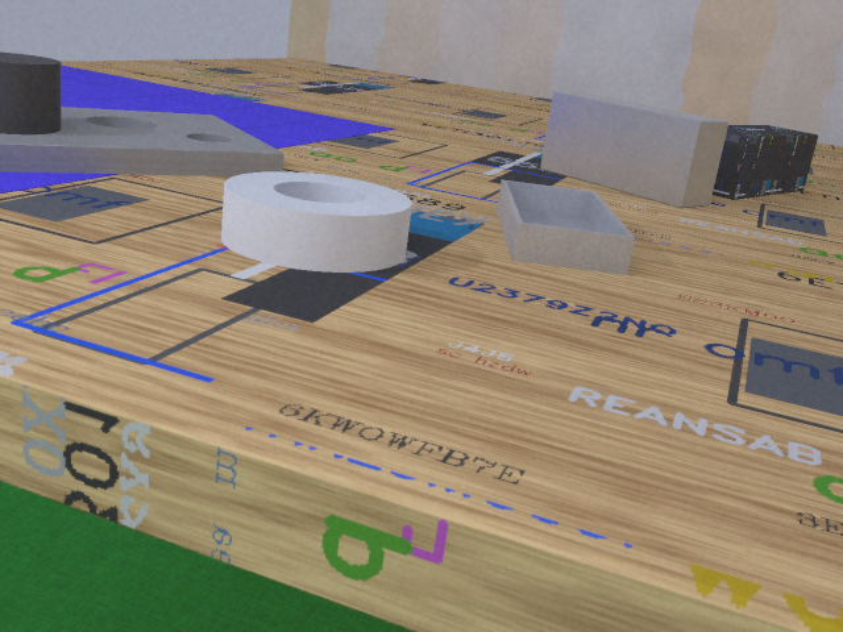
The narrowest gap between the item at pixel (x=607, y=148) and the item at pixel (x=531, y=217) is 8.8 centimetres.
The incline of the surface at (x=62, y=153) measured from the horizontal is 89°.
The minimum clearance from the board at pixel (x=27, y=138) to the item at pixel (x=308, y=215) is 7.6 centimetres.
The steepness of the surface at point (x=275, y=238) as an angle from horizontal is 90°.
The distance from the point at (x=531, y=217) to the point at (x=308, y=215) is 14.4 centimetres.
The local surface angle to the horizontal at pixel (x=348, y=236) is 90°.
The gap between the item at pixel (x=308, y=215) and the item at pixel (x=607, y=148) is 20.6 centimetres.
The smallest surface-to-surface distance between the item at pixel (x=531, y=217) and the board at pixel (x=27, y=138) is 10.1 centimetres.
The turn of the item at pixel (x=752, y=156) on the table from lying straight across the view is 46°.
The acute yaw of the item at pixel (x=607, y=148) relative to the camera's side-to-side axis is 48°.
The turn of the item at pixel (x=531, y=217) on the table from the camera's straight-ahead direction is 2°.
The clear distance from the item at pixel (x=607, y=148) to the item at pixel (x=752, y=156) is 3.5 centimetres.
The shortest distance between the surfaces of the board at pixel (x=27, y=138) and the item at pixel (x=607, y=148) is 18.1 centimetres.
